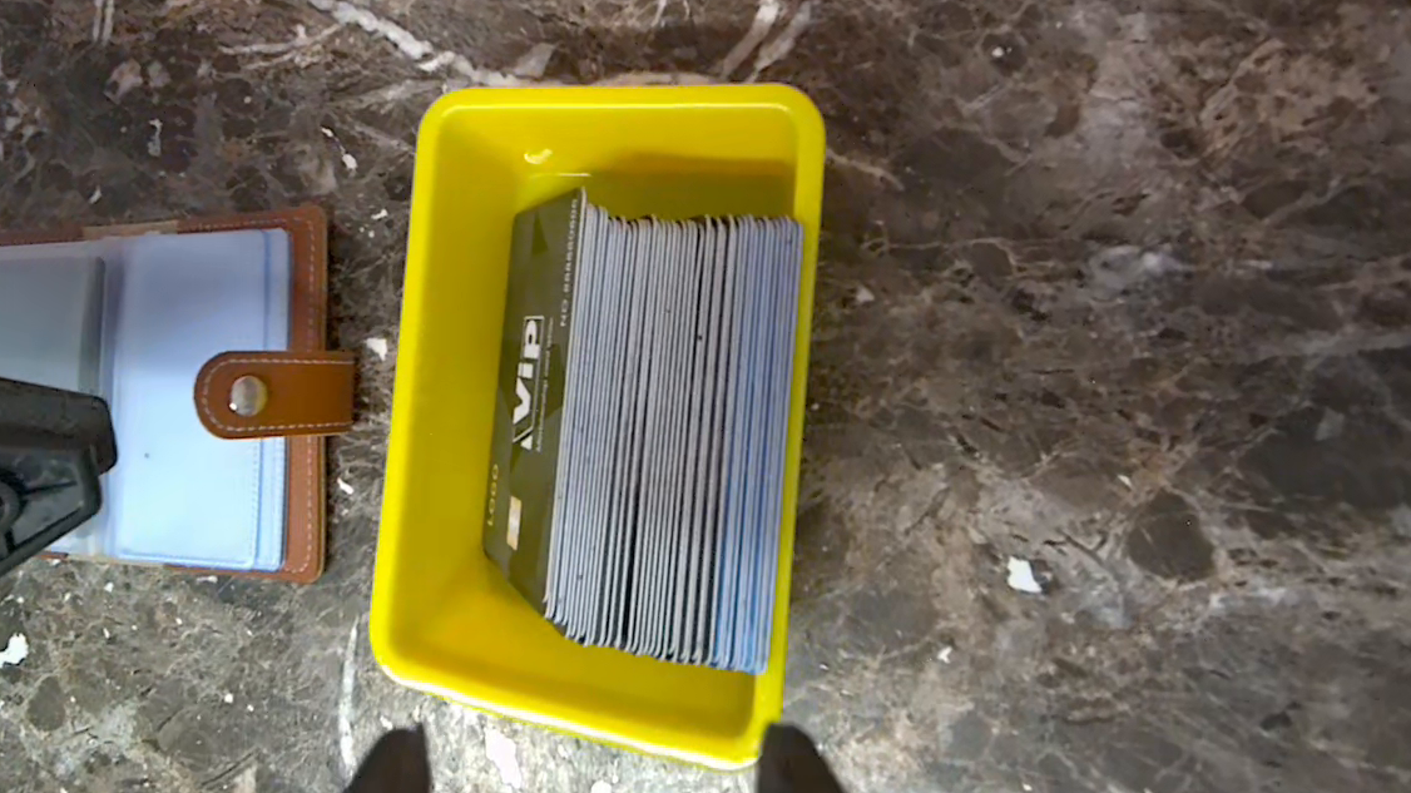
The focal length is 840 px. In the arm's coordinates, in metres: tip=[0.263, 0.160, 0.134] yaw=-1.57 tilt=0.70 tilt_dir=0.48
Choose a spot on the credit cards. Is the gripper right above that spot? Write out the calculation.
Credit cards: pixel (666, 425)
Where the gripper would land: (719, 618)
Gap right in the image ~ -0.010 m
Gap up in the image ~ 0.036 m
Image right, in the arm's axes = (cos(yaw), sin(yaw)) = (cos(-1.57), sin(-1.57)) = (0.001, -1.000)
Image up, in the arm's axes = (-sin(yaw), cos(yaw)) = (1.000, 0.001)
Move = gap right * image right + gap up * image up = -0.010 * (0.001, -1.000) + 0.036 * (1.000, 0.001) = (0.036, 0.010) m
Goal = tip + move = (0.263, 0.160) + (0.036, 0.010) = (0.299, 0.170) m
Length of the move = sqrt(0.036**2 + 0.010**2) = 0.037 m
Lined up (within 0.02 m)? 0.037 >= 0.02, so no
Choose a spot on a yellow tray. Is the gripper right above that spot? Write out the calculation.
Yellow tray: pixel (431, 425)
Where the gripper would land: (719, 618)
Gap right in the image ~ -0.073 m
Gap up in the image ~ 0.035 m
Image right, in the arm's axes = (cos(yaw), sin(yaw)) = (cos(-1.57), sin(-1.57)) = (0.001, -1.000)
Image up, in the arm's axes = (-sin(yaw), cos(yaw)) = (1.000, 0.001)
Move = gap right * image right + gap up * image up = -0.073 * (0.001, -1.000) + 0.035 * (1.000, 0.001) = (0.035, 0.073) m
Goal = tip + move = (0.263, 0.160) + (0.035, 0.073) = (0.298, 0.233) m
Length of the move = sqrt(0.035**2 + 0.073**2) = 0.081 m
Lined up (within 0.02 m)? 0.081 >= 0.02, so no
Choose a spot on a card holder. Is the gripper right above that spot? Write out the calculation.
Card holder: pixel (183, 475)
Where the gripper would land: (719, 618)
Gap right in the image ~ -0.174 m
Gap up in the image ~ 0.021 m
Image right, in the arm's axes = (cos(yaw), sin(yaw)) = (cos(-1.57), sin(-1.57)) = (0.001, -1.000)
Image up, in the arm's axes = (-sin(yaw), cos(yaw)) = (1.000, 0.001)
Move = gap right * image right + gap up * image up = -0.174 * (0.001, -1.000) + 0.021 * (1.000, 0.001) = (0.021, 0.174) m
Goal = tip + move = (0.263, 0.160) + (0.021, 0.174) = (0.284, 0.334) m
Length of the move = sqrt(0.021**2 + 0.174**2) = 0.175 m
Lined up (within 0.02 m)? 0.175 >= 0.02, so no
